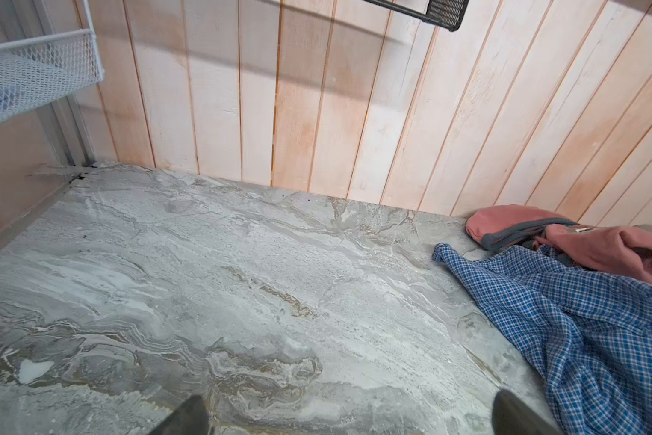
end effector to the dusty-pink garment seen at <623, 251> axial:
21cm
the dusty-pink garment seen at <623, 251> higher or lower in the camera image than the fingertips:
higher
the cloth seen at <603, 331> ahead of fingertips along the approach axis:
16cm
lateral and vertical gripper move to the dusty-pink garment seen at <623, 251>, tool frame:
right by 30cm, down by 6cm
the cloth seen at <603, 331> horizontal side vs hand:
right
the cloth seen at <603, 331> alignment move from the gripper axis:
right by 26cm, down by 11cm
